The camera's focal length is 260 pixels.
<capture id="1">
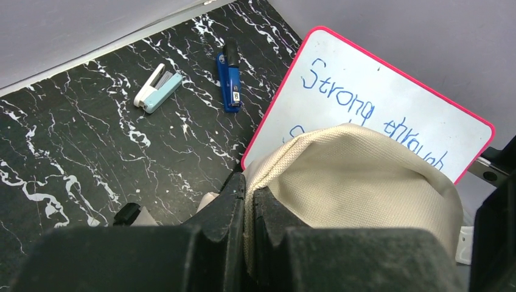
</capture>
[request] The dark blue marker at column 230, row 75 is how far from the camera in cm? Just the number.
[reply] 55.7
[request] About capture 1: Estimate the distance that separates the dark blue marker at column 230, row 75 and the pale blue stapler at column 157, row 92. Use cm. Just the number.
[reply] 15.3
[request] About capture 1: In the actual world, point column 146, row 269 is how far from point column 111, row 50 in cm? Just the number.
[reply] 59.9
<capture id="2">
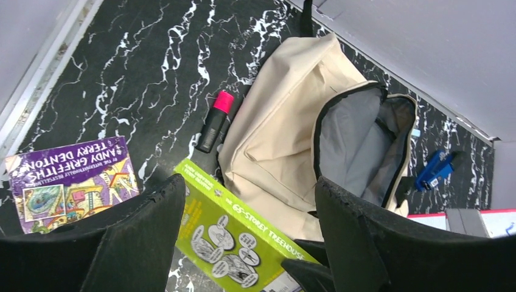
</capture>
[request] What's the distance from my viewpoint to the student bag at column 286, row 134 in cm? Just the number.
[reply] 45.1
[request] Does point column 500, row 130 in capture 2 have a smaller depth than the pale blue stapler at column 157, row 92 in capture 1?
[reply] Nope
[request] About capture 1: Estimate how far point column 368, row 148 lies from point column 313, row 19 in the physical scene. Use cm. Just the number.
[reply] 71.4
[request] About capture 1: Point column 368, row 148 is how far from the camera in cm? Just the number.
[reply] 13.9
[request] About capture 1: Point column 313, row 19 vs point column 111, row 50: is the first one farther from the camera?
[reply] Yep
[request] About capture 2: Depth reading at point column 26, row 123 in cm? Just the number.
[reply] 33.6
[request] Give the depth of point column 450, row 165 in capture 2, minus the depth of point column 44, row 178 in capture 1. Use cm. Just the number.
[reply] 23.5
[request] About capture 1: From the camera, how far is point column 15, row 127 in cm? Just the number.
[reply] 41.2
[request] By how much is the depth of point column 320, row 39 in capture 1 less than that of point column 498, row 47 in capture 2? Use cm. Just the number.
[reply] 8.5
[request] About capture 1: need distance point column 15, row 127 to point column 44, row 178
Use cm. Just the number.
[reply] 9.5
